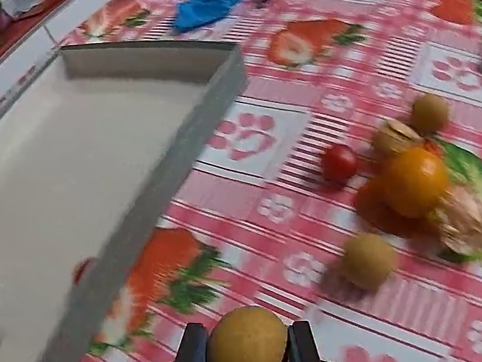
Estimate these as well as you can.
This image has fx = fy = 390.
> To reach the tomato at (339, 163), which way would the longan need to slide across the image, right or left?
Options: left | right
right
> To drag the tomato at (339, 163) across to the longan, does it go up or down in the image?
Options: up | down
down
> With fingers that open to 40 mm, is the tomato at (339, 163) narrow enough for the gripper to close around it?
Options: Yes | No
Yes
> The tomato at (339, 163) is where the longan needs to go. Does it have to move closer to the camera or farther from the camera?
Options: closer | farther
farther
